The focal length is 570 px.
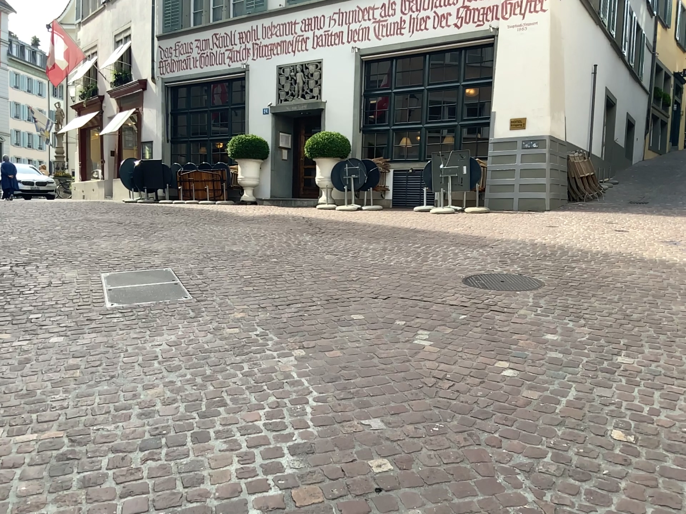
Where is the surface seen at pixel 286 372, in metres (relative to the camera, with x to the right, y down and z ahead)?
(-0.29, 0.65, 3.24)

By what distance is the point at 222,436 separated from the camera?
99.3 inches

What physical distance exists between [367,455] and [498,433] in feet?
2.05

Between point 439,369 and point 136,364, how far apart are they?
5.79 ft

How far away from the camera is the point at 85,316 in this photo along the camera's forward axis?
14.2ft

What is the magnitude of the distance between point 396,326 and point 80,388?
2.09 m

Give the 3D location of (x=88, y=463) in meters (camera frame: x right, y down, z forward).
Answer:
(-1.00, 0.83, 2.30)

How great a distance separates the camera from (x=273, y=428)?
102 inches

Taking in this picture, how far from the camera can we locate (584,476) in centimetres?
222

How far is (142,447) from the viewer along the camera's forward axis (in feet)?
7.97

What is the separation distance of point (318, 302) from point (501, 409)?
7.30ft

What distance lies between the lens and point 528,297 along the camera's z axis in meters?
4.81

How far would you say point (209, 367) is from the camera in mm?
3309

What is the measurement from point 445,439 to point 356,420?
42 centimetres

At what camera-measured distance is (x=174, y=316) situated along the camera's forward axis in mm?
4363

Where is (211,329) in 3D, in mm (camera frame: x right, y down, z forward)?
(-884, 507, 4016)

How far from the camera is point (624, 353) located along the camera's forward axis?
3.48 meters
